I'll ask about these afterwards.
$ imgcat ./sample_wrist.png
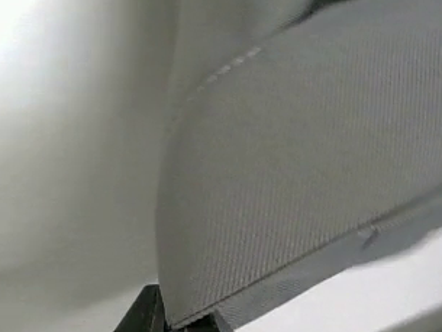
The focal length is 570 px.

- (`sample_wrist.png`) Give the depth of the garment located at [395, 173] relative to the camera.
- Maybe 0.156 metres.
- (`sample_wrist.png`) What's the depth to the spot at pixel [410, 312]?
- Estimated at 0.370 metres.
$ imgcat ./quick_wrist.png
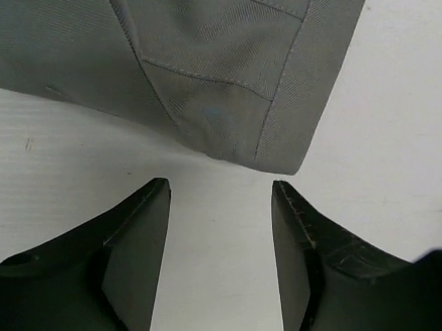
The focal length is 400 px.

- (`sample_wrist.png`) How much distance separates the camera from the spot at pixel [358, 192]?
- Looks like 0.153 metres.
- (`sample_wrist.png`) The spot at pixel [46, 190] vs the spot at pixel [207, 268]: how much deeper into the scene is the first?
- 0.085 metres farther.
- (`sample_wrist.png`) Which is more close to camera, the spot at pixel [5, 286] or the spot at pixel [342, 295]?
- Closer: the spot at pixel [5, 286]
